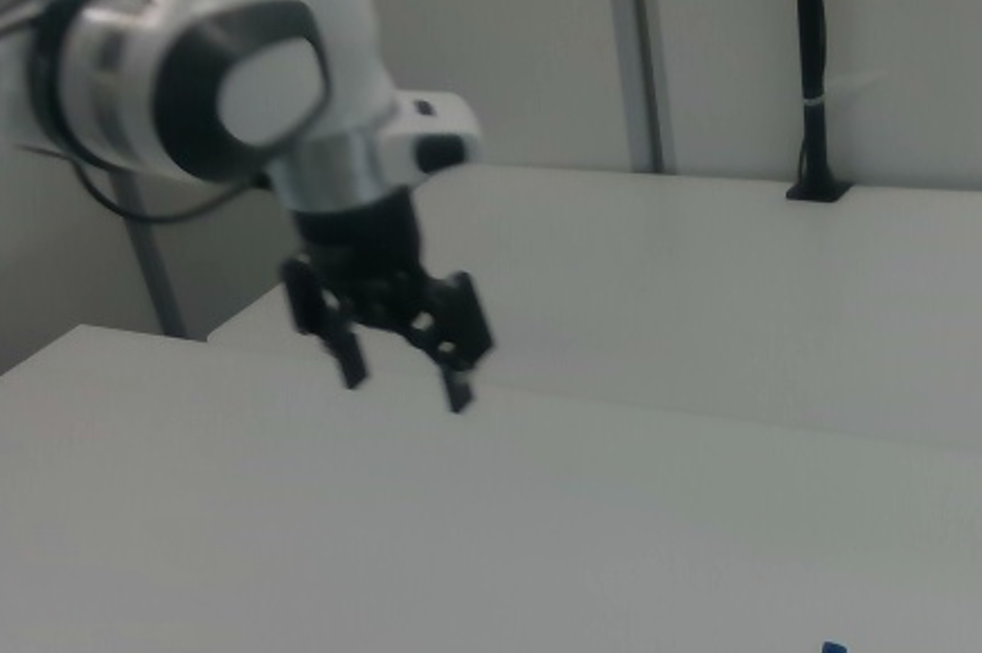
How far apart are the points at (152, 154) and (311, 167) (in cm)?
11.1
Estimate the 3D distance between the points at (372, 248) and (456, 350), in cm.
8.6
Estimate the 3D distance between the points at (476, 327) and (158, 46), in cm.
27.8
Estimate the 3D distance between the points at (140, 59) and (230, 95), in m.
0.05
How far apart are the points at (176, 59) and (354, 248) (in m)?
0.18
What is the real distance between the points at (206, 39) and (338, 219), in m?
0.16
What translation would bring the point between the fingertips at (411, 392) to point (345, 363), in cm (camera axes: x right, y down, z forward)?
-4.6, -2.1, -0.1
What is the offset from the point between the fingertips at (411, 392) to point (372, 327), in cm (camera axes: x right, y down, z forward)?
-1.9, -4.1, -4.4
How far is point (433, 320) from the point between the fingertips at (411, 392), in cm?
6.9
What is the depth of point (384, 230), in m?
0.85
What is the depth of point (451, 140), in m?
0.83
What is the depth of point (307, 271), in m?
0.92
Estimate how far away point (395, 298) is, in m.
0.89
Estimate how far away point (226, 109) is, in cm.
70.0
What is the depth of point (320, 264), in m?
0.86
